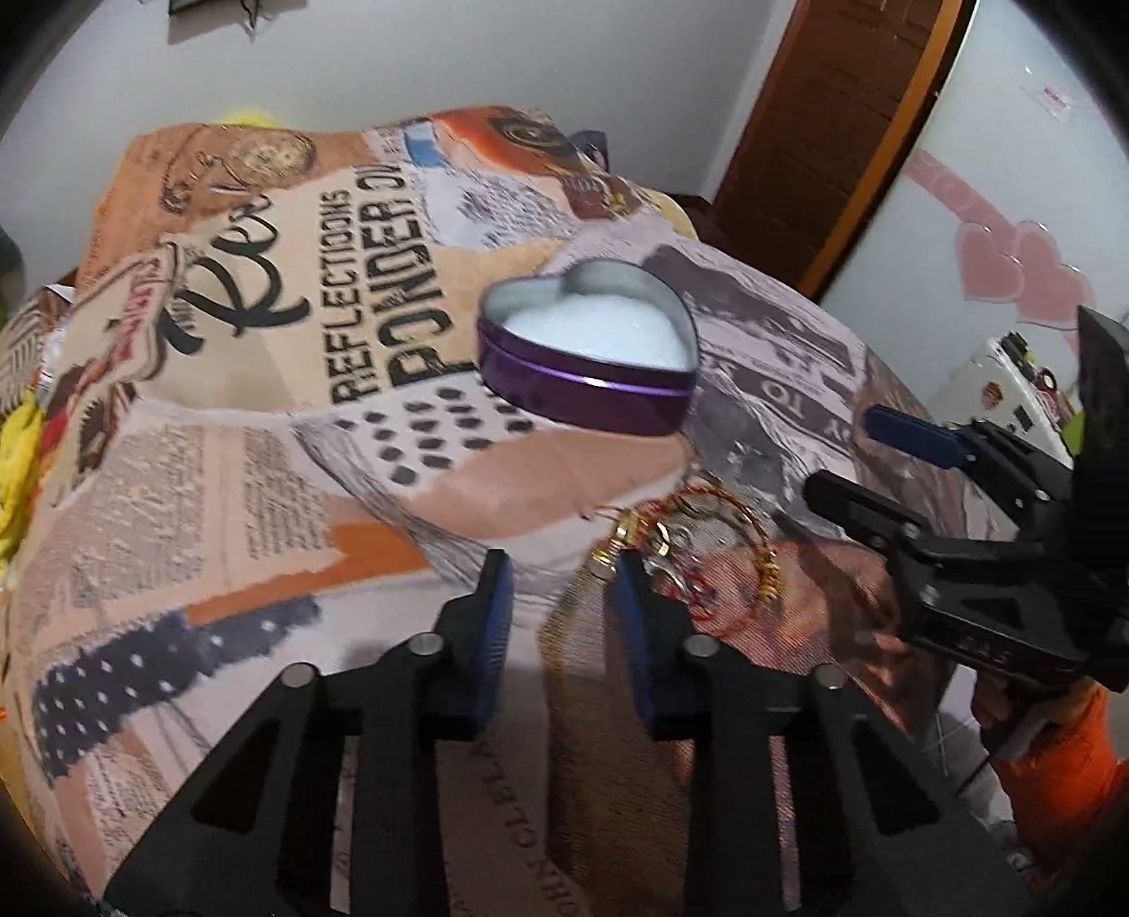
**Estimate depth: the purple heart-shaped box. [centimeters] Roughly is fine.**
17 centimeters.

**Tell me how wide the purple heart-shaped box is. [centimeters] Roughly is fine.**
9 centimeters.

